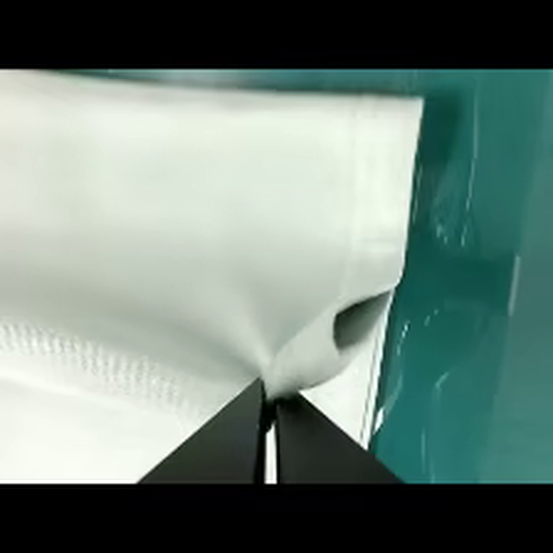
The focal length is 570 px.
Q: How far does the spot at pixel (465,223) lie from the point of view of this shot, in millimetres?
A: That's 191 mm.
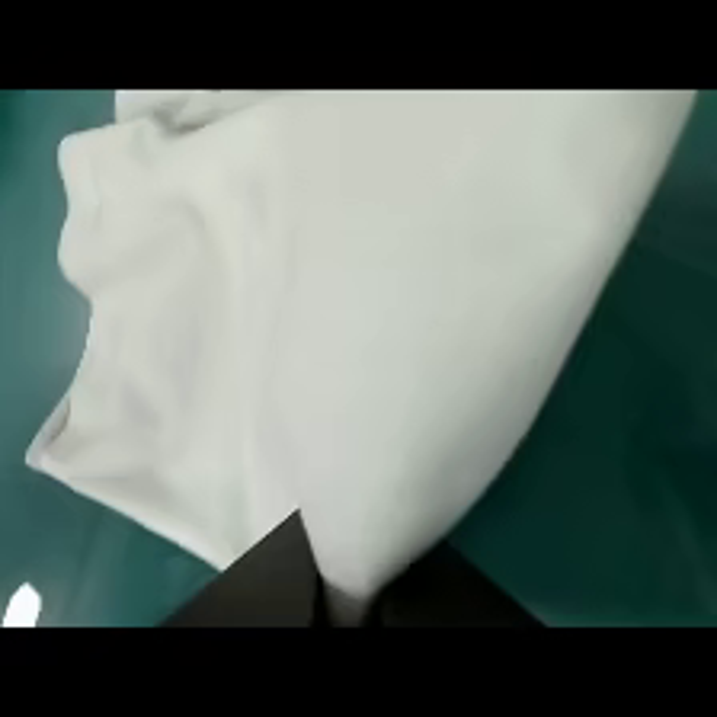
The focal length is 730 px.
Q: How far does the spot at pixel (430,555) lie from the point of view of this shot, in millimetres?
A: That's 129 mm.
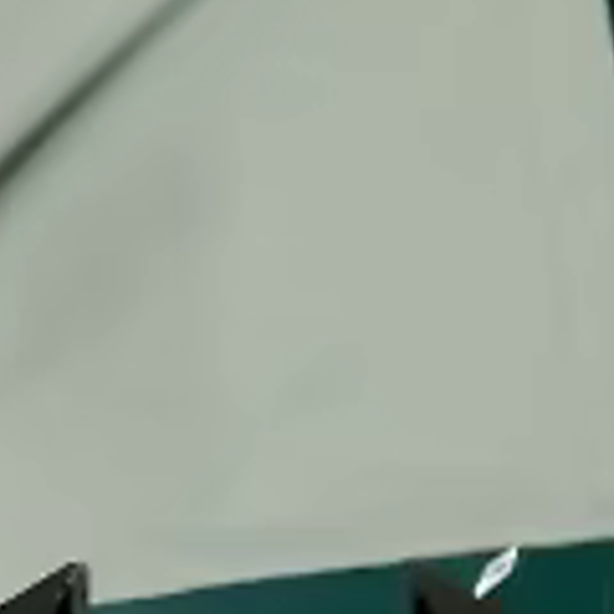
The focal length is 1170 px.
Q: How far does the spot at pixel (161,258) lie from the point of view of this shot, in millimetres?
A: That's 286 mm.
